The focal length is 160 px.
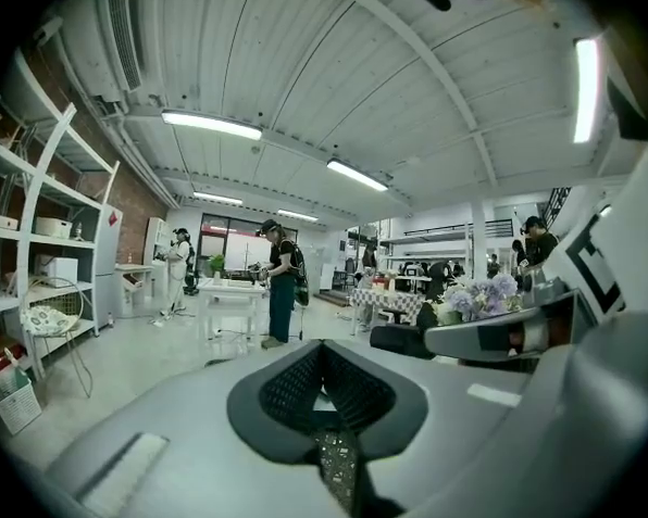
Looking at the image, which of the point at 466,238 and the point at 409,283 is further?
the point at 409,283

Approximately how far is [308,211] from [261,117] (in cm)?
322.5

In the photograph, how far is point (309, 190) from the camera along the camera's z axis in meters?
3.92

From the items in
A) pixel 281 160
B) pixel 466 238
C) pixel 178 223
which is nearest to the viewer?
pixel 466 238

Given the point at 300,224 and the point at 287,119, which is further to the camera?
the point at 300,224

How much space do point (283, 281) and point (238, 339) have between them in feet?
3.35

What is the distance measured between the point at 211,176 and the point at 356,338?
4588 mm

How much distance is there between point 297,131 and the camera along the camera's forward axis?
2023 millimetres

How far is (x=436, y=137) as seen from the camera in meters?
1.70

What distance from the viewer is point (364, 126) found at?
5.951 feet

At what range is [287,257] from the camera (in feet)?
5.84

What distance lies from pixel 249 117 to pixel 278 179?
5.688 ft

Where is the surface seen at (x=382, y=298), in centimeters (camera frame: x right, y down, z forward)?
(75.7, 51.0, 202.4)

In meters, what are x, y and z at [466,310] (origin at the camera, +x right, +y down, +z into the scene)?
(0.272, 0.097, 0.244)

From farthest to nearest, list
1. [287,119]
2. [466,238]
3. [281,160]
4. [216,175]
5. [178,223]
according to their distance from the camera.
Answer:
[178,223] > [216,175] > [281,160] > [466,238] > [287,119]

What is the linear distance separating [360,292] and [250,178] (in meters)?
3.41

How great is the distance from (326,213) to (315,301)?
2911mm

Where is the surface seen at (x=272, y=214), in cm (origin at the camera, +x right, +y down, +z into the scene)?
(-179.2, -155.5, 544.7)

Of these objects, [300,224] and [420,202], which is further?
[300,224]

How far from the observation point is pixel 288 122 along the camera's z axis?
1834 mm

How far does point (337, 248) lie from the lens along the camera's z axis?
6220mm

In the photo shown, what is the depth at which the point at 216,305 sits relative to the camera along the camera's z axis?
4.630ft

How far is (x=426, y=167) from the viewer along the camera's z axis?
2425mm
